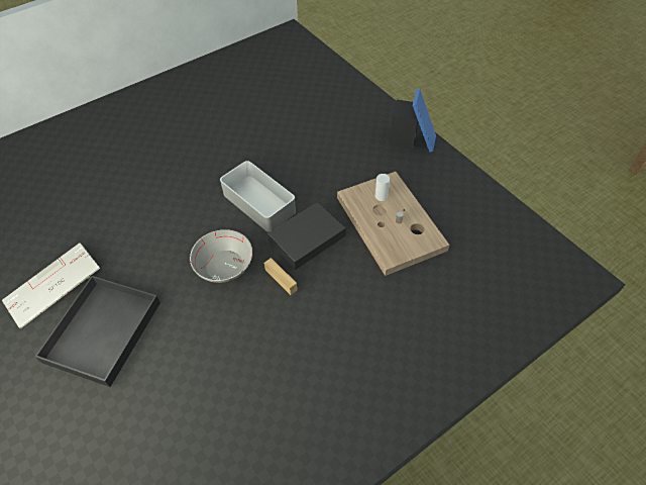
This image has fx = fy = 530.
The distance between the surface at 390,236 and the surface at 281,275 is 8 in.
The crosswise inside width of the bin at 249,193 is 3 in.
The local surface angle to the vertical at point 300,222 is 90 deg.
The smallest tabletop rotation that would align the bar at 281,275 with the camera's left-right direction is 48 deg.
